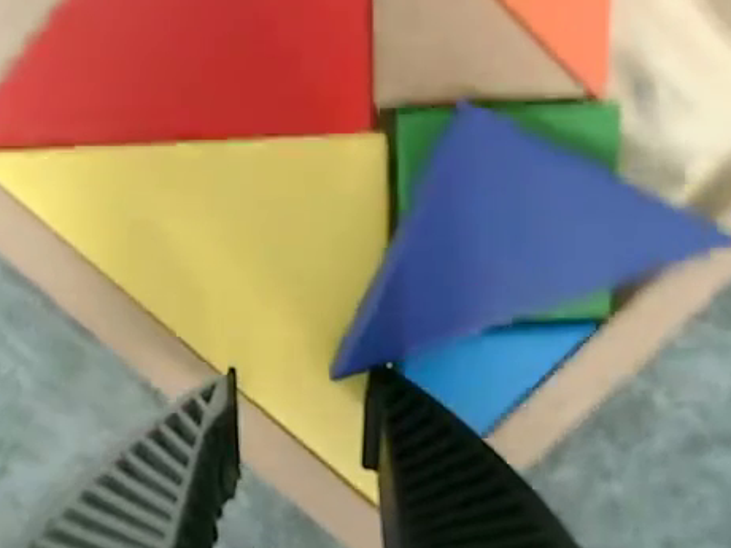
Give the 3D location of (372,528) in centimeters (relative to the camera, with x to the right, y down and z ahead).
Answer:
(0.1, 4.5, 12.9)

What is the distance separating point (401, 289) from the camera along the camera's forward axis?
0.112 metres

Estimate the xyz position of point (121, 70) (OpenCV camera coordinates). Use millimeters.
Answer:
(-36, -30, 105)

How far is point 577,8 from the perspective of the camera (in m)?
0.104

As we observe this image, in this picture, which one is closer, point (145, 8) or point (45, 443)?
point (145, 8)

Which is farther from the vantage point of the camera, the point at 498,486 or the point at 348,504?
the point at 348,504

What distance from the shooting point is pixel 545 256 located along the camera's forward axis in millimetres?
111

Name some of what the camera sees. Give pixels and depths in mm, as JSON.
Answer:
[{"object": "square wooden tray", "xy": [61, 270], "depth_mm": 113}, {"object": "yellow triangle", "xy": [220, 223], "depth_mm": 112}, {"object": "dark blue triangle", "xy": [520, 239], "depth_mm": 110}, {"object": "red triangle", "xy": [204, 34], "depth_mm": 104}, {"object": "tan triangle", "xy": [448, 38], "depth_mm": 105}]

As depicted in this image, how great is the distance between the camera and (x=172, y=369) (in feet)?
0.395

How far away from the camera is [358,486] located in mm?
128

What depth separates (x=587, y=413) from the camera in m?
0.130

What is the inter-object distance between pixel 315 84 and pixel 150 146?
0.088 ft

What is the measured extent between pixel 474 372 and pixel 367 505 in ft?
0.100

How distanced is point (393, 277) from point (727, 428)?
68 millimetres

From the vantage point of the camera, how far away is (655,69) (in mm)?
108

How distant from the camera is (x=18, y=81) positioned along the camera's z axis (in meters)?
0.104

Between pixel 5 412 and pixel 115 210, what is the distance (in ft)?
0.152
